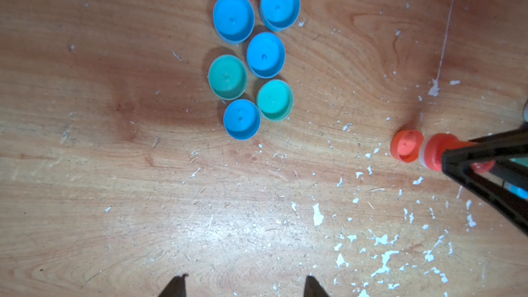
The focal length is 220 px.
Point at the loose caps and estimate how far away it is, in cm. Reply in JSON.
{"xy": [250, 59], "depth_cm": 15.0}
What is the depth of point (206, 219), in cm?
17.3
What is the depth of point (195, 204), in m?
0.169
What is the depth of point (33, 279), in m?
0.159
